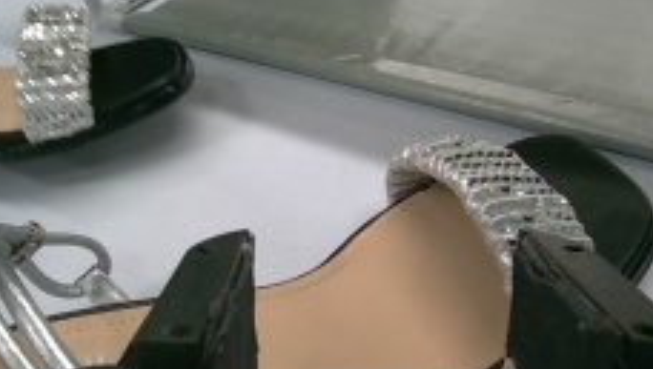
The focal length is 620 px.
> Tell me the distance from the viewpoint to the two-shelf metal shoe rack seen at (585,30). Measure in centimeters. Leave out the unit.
32.8
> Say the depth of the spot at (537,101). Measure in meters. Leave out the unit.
0.284
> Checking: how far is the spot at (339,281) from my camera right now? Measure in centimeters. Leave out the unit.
20.2
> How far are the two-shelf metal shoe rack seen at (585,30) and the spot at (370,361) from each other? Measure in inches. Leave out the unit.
9.3
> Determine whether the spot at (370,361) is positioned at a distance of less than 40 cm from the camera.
Yes.
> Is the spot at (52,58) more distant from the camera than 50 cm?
No.
